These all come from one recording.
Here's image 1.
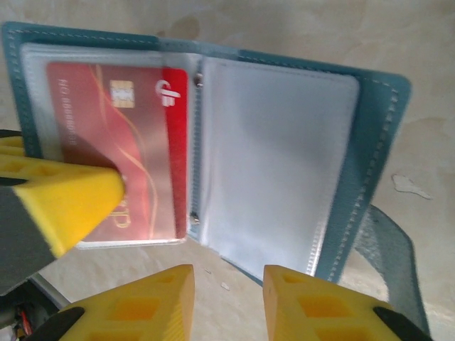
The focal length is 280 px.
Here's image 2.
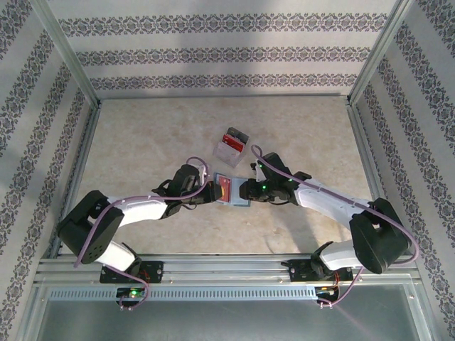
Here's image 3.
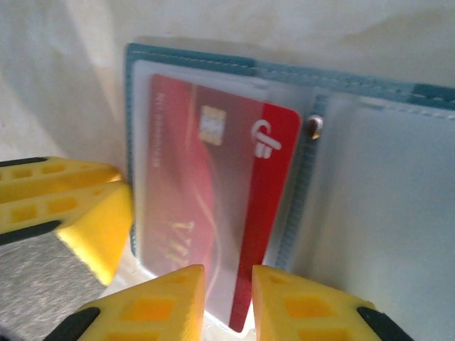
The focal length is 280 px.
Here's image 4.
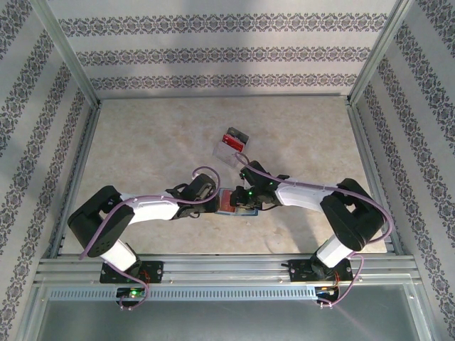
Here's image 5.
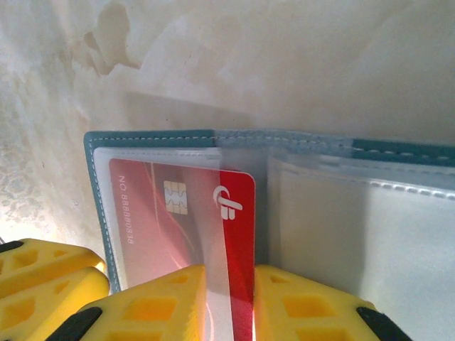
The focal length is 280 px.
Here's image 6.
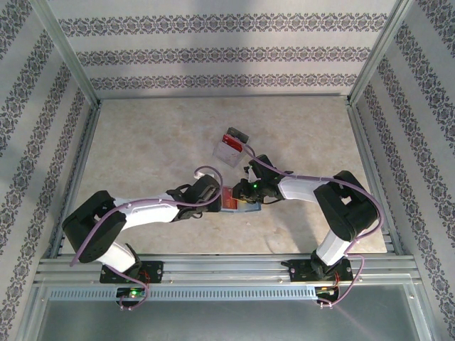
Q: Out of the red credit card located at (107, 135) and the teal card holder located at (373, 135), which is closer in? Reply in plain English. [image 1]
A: The closer one is the teal card holder.
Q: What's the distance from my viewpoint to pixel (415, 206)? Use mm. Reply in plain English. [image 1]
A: Maybe 122 mm.
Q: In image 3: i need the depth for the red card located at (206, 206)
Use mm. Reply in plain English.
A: The red card located at (206, 206) sits about 97 mm away.
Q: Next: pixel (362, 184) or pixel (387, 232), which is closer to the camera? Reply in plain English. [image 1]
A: The closer one is pixel (362, 184).
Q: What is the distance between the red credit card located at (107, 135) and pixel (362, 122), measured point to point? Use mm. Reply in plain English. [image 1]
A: Just about 99 mm.
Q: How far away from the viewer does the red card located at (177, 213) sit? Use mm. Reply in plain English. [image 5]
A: Approximately 94 mm.
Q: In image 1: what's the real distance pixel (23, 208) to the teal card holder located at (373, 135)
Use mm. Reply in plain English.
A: That's roughly 123 mm.
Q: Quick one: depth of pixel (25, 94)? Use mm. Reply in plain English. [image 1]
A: That's 112 mm.
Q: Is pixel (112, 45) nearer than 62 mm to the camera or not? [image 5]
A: nope
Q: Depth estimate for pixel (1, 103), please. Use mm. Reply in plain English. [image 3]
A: It's 196 mm away.
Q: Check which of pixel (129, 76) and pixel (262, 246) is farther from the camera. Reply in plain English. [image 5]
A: Pixel (129, 76) is more distant.
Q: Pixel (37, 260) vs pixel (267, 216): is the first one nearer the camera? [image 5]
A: nope
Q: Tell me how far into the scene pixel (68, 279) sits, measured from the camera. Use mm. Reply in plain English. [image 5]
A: 113 mm, roughly.
